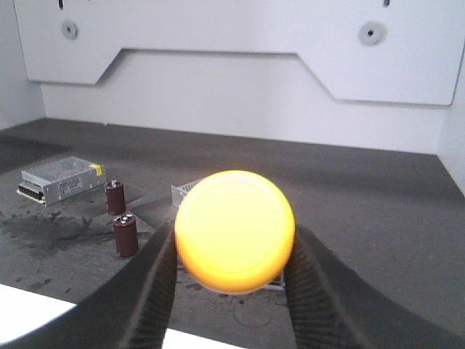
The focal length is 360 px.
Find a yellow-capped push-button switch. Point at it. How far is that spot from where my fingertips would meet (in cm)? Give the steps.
Where the fingertips would meet: pixel (232, 252), depth ~ 12.0 cm
Yellow-capped push-button switch: pixel (235, 227), depth ~ 11.3 cm
Forward = object depth - fingertip depth = 11.3 - 12.0 = -0.7 cm
Right of the fingertips ~ 0.1 cm
Down from the fingertips ~ -1.0 cm
Total distance = sqrt(forward**2 + right**2 + down**2) = sqrt((-0.7)**2 + 0.1**2 + (-1.0)**2) = 1.2 cm
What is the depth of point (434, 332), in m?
0.064
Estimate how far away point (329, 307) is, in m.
0.076
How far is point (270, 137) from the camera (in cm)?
103.8
